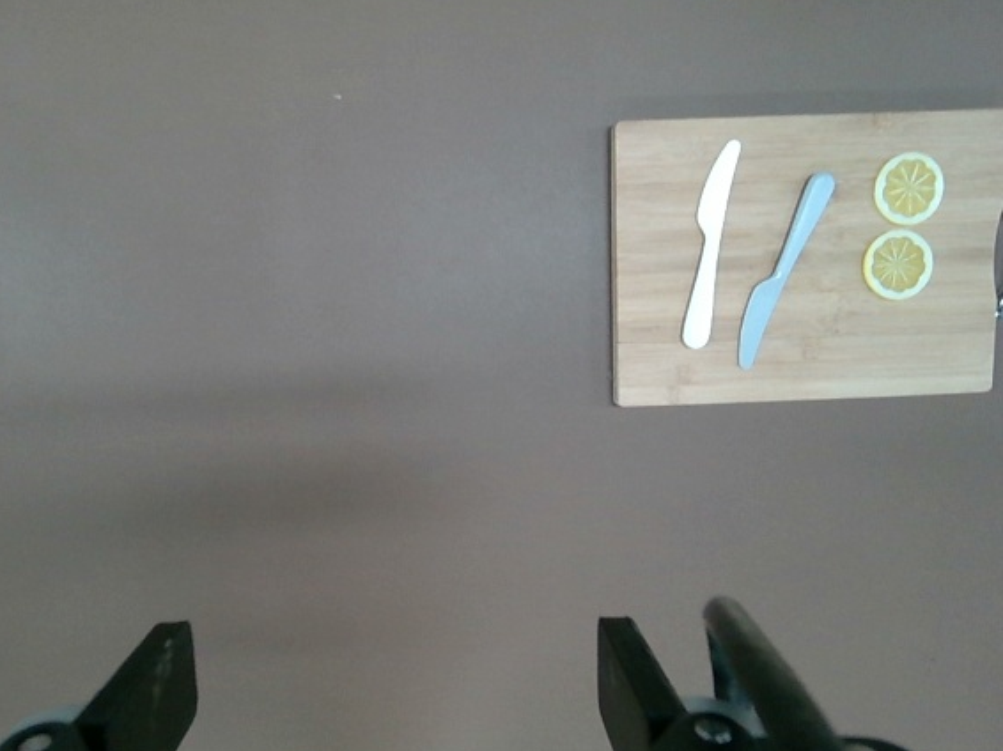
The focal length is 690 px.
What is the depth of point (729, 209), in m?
0.573
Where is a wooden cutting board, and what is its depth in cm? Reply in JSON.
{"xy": [839, 340], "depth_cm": 58.7}
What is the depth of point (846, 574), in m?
0.625
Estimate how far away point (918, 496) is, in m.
0.617
